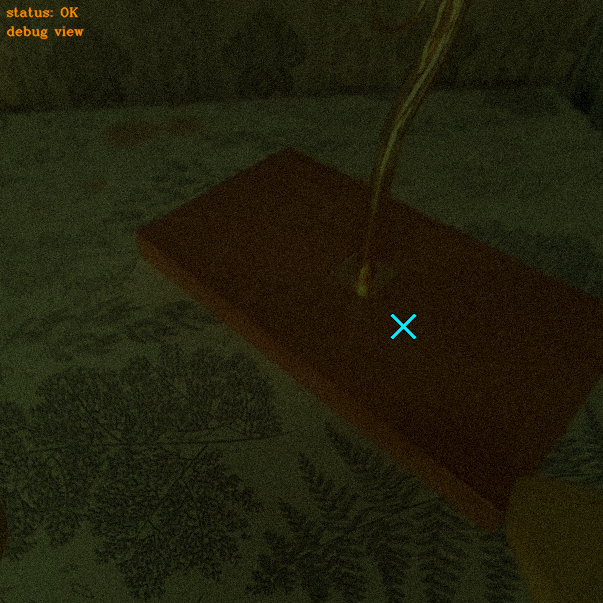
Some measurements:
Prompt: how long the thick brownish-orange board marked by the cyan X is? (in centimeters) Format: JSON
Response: {"estimate_cm": 21.0}

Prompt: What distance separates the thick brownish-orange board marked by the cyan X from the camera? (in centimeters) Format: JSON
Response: {"estimate_cm": 22.5}

